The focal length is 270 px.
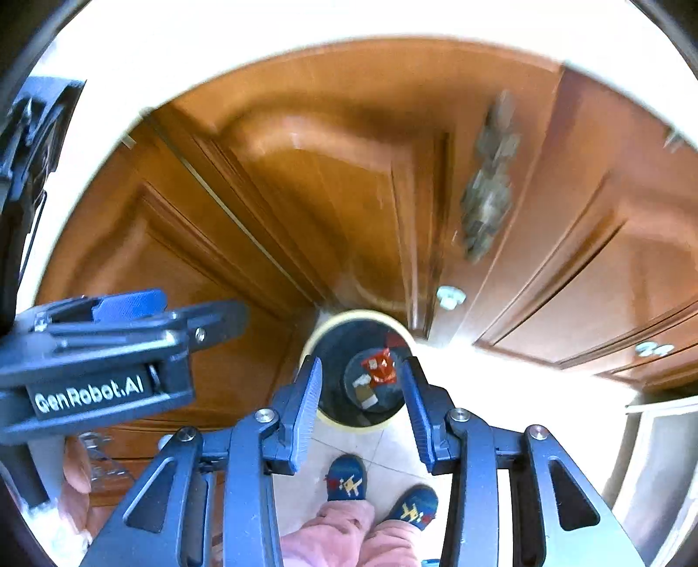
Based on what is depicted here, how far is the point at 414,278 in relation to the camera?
1.158 ft

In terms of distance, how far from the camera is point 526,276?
0.252 meters

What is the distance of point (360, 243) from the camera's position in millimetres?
321

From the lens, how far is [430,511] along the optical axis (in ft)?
1.585

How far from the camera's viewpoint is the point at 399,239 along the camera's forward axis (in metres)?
0.280

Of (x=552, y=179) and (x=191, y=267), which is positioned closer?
(x=552, y=179)

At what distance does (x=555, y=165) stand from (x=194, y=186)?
357 mm

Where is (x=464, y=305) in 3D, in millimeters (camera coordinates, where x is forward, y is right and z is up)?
(376, 157, -13)

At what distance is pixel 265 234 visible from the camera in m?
0.384

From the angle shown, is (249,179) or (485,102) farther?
(249,179)

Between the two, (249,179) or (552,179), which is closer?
(552,179)

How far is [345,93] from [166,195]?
0.783ft

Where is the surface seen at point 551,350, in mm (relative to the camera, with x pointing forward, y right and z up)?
(442, 391, -107)

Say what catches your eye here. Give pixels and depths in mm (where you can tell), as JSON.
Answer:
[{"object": "red wrapper", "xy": [381, 369]}, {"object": "paper scraps", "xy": [365, 393], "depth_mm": 661}, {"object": "bin", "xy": [325, 419]}]

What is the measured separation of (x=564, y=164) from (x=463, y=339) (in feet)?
1.508

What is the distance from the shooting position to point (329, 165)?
0.677ft

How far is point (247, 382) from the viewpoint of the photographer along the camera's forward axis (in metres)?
0.527

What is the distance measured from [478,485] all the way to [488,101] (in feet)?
0.538
